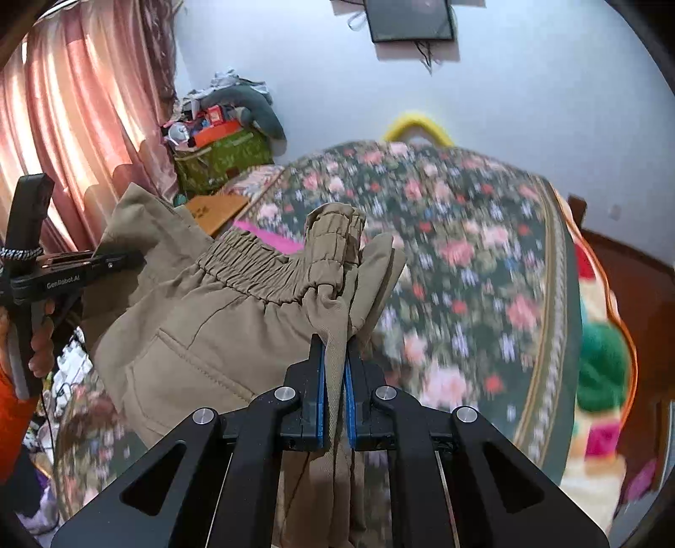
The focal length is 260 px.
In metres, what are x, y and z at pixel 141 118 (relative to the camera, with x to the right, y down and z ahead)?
(-1.339, -1.149, 1.216)

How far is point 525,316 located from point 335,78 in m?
1.47

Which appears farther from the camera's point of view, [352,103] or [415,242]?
[352,103]

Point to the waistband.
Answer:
(262,270)

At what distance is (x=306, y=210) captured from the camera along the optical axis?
603 millimetres

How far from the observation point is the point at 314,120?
1.39 m

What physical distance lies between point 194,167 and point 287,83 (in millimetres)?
819

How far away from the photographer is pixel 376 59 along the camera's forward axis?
958mm

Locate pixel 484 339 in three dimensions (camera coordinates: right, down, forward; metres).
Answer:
(0.186, 0.072, 0.269)

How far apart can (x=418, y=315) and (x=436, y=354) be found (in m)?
0.05

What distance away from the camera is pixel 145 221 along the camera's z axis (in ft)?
0.70

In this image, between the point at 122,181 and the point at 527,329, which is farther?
the point at 122,181

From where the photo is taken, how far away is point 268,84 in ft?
4.25

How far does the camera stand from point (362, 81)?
42.77 inches

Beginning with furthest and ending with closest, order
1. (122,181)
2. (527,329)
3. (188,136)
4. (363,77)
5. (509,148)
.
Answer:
(188,136) > (122,181) > (363,77) > (509,148) > (527,329)

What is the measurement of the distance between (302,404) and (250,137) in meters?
1.76

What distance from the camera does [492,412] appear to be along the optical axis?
0.20 meters

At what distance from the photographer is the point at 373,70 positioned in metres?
1.01
